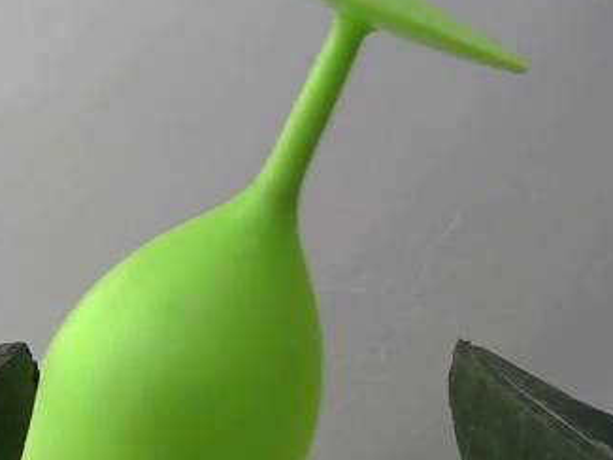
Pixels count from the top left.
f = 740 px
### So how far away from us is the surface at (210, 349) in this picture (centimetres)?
16.8 cm

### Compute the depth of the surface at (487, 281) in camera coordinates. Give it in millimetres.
746 mm

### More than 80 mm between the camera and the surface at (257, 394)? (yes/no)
yes

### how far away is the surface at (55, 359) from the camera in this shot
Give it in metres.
0.183 m

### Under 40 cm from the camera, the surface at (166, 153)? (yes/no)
no

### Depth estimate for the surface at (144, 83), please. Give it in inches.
26.2 in

